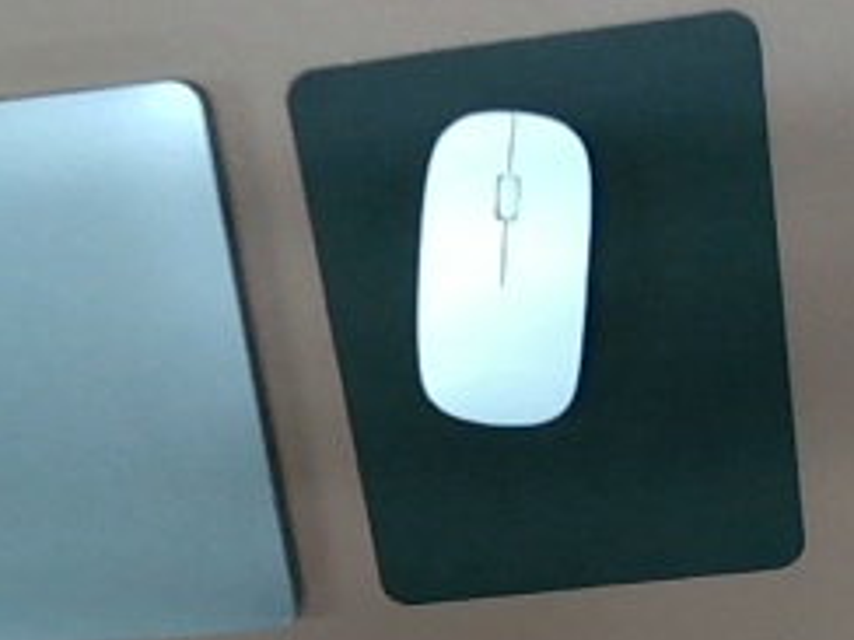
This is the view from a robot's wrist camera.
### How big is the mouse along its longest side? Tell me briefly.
10.9cm end to end.

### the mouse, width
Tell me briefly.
About 5.8cm, judging by the image.

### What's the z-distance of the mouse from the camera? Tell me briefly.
Approximately 45.8cm.

